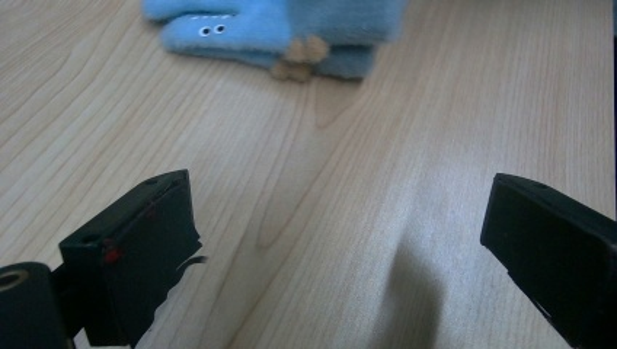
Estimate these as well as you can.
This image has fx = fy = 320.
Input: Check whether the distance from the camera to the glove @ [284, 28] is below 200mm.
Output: yes
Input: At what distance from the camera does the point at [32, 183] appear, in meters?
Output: 0.124m, roughly.
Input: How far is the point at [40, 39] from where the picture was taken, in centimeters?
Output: The camera is 15.9cm from the point at [40, 39].
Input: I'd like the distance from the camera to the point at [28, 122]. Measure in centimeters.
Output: Estimated at 13.7cm.
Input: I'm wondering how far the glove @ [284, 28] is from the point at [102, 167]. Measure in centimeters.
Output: Around 9.6cm.
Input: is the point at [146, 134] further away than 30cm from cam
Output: no
